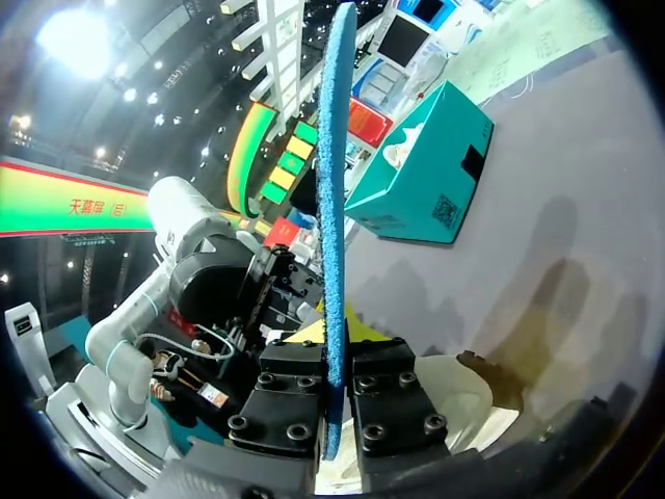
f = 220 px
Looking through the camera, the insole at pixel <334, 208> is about 6.6 centimetres away.
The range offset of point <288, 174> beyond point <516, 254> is 742.8 centimetres.
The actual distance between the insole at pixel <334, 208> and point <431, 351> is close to 26.1 centimetres.
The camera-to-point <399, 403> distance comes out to 5.4 centimetres.
